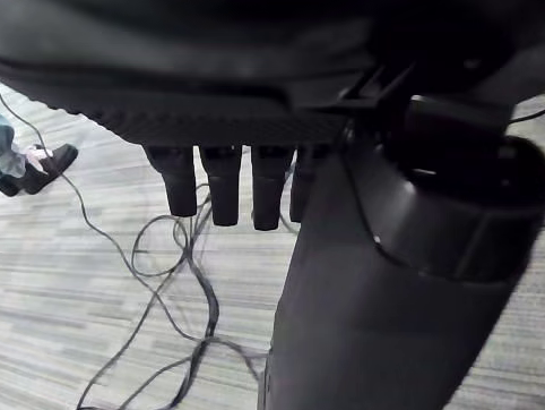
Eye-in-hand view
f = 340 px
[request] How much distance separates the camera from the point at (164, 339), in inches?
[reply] Around 28.9 in.
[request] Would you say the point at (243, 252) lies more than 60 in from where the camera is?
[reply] Nope
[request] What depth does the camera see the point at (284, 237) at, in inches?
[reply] That's 29.9 in.
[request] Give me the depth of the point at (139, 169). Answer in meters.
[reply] The depth is 1.144 m.
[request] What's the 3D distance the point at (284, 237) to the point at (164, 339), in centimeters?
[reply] It's about 35.4 cm.
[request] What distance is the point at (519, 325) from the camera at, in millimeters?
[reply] Close to 501 mm.
